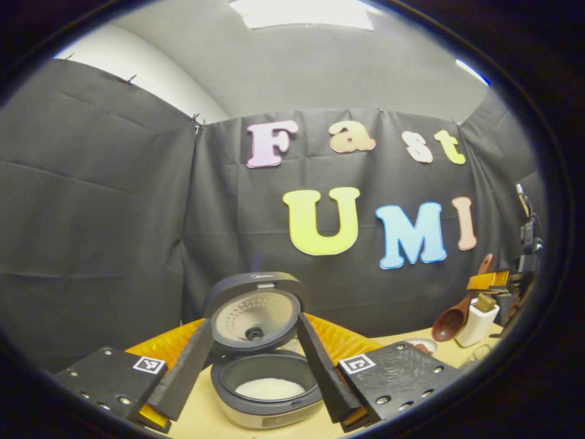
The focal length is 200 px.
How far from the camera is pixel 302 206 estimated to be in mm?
916

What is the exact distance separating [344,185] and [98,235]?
1120mm

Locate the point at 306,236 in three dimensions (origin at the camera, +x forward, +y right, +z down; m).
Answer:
(0.871, 0.063, 0.085)

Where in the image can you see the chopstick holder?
[478,323]

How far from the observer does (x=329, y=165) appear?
97.4cm

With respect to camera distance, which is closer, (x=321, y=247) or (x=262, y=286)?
(x=262, y=286)

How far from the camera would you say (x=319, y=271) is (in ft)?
2.730

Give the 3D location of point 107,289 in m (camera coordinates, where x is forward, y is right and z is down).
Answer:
(0.441, -0.688, 0.317)

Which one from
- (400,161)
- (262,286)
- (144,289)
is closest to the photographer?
(262,286)

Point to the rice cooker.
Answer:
(264, 389)

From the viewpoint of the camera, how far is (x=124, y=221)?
0.598 meters

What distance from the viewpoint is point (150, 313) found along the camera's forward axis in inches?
24.03

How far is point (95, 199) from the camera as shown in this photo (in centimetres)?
46.1

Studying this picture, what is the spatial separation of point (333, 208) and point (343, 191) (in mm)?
105

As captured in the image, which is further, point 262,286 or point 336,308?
point 336,308

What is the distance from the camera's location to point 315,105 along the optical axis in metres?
2.601

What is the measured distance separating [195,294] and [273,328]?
2.202 ft

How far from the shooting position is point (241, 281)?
1.102 feet

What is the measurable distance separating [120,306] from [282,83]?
10.566 ft
